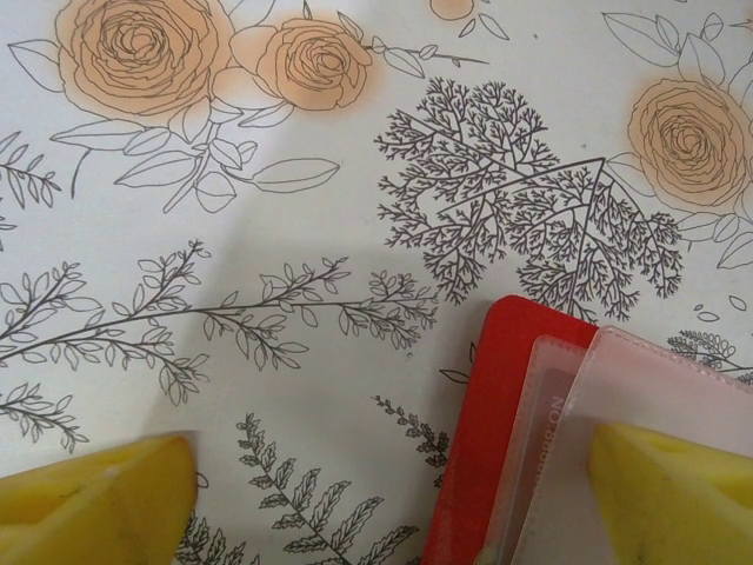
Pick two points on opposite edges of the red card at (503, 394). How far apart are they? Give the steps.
Real span ≈ 5.7 cm
Edges: (427, 539), (549, 308)
Apparent span = sqrt((549 - 427)^2 + (539 - 308)^2) = 261 px
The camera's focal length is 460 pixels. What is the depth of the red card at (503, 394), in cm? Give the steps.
Depth = focal length * real span / apparent span = 460 * 5.7 / 261 = 10.0 cm
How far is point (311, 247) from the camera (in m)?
0.107
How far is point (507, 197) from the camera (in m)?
0.117
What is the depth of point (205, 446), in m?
0.096
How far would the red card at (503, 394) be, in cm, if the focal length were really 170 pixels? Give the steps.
Depth = focal length * real span / apparent span = 170 * 5.7 / 261 = 3.7 cm
